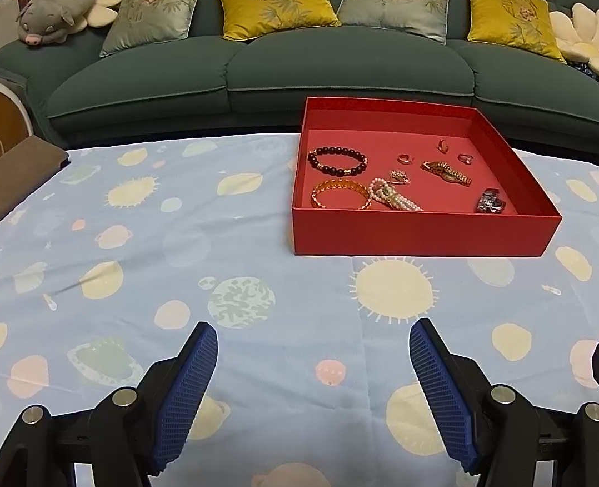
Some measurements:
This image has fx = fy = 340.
Query: Need the closer of the surface at x=448, y=264 and the surface at x=133, y=408 to the camera.
Result: the surface at x=133, y=408
Query: Need the closer of the surface at x=487, y=201 and the surface at x=59, y=305 to the camera.
Result: the surface at x=59, y=305
Query: Need the closer of the surface at x=487, y=251 and the surface at x=392, y=169 to the camera.
Result: the surface at x=487, y=251
